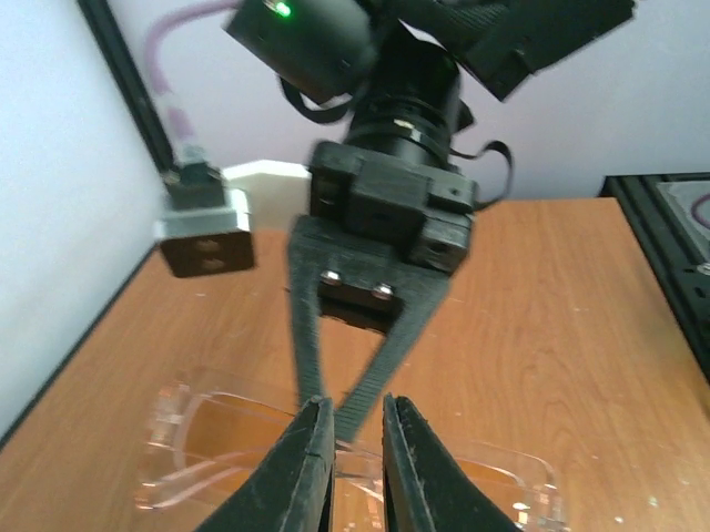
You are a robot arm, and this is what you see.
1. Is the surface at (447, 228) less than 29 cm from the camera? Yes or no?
yes
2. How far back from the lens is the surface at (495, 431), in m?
0.394
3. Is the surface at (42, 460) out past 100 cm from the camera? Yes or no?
no
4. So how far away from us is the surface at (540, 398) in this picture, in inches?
16.2
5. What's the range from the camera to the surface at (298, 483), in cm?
6.2
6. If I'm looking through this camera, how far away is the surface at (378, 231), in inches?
6.5
